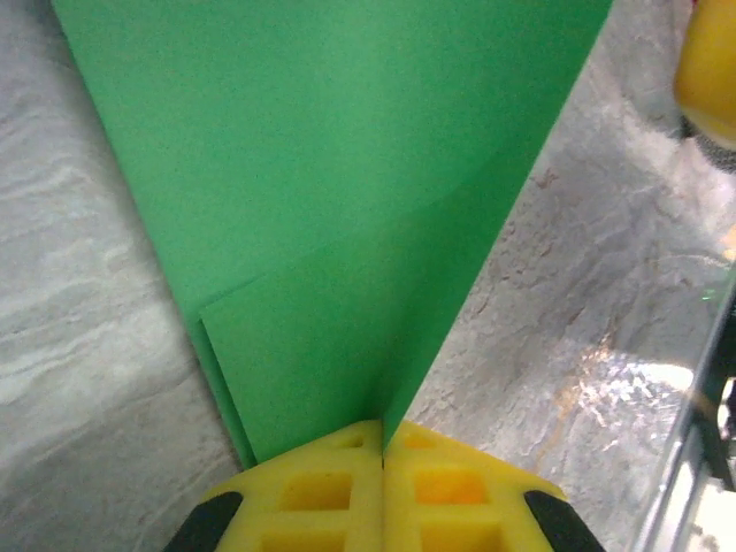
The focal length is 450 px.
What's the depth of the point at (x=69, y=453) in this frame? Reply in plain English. Around 63 millimeters.
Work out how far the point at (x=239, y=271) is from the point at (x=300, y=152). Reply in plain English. About 25 millimeters.
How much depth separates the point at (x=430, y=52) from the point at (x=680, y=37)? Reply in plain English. The gap is 104 millimeters.
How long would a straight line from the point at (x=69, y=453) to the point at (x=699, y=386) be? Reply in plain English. Somewhere around 278 millimeters.
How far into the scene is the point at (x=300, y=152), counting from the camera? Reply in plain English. That's 85 millimeters.
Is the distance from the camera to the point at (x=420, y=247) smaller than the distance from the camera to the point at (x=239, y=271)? No.
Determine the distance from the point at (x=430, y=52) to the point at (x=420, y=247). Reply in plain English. I get 46 millimeters.
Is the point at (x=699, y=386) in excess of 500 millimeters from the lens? No.
